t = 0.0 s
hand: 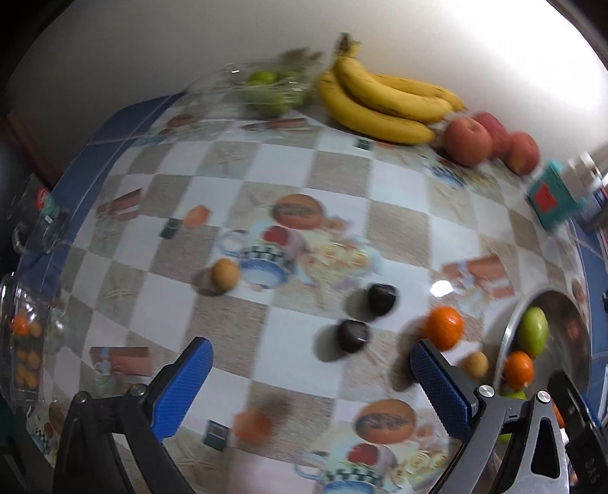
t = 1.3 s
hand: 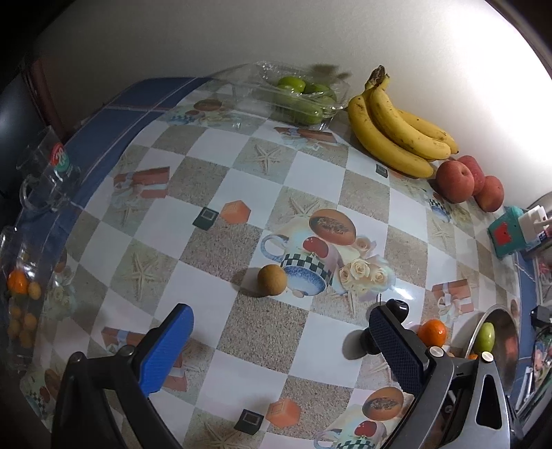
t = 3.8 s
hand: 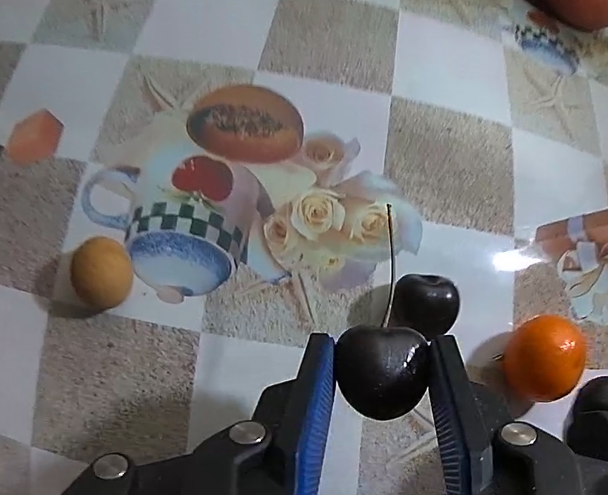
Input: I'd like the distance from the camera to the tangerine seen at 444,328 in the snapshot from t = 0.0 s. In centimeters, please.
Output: Approximately 14.6 centimeters.
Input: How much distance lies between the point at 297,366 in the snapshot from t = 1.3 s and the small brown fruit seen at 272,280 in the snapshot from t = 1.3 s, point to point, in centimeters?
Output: Straight line: 8.2 centimeters.
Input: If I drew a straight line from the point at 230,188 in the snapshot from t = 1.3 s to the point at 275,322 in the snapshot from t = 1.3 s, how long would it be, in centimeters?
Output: 15.0 centimeters or so.
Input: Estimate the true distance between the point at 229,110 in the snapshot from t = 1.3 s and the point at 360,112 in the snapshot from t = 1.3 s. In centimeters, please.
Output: 20.8 centimeters or so.
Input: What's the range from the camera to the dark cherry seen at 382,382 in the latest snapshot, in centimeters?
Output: Close to 11.4 centimeters.
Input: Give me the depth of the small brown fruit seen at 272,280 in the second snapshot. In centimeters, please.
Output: The small brown fruit seen at 272,280 in the second snapshot sits about 17.4 centimeters away.
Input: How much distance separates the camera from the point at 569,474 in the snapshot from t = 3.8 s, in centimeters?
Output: Maybe 6.2 centimeters.
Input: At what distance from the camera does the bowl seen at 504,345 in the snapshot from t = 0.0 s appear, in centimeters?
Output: It's 13.3 centimeters away.
